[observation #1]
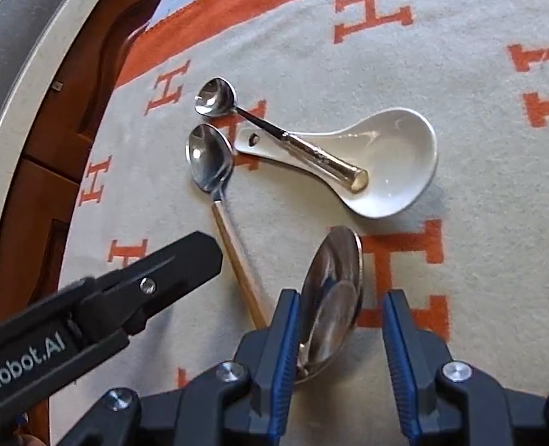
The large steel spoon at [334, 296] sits 0.117 metres from the camera.
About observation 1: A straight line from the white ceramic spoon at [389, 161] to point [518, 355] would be 0.081 metres long.
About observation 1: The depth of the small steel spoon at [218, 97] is 0.217 metres.
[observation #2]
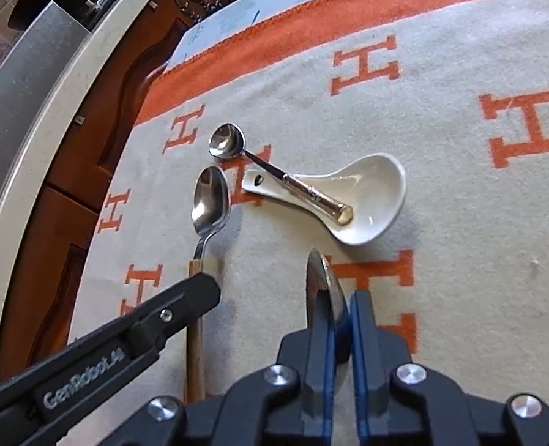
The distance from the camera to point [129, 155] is 0.375 metres.
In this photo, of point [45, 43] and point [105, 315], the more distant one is point [45, 43].
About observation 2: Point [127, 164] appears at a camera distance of 0.367 metres.
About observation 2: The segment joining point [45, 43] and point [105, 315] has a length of 0.394 metres.
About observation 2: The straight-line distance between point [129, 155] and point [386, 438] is 0.375 metres.
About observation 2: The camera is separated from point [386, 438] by 0.066 metres.
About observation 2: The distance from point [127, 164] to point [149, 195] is 0.083 metres.
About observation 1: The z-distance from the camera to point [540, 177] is 0.106 metres.
